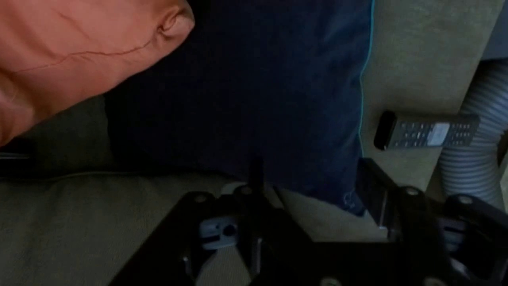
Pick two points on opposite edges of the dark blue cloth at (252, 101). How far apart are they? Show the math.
Physical size ≈ 37.7 cm
Edges: (106, 95), (361, 106)
Size in the image = √((361 - 106)² + (106 - 95)²) = 255 px
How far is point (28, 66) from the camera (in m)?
0.282
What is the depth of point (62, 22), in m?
0.254
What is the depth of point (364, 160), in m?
0.157
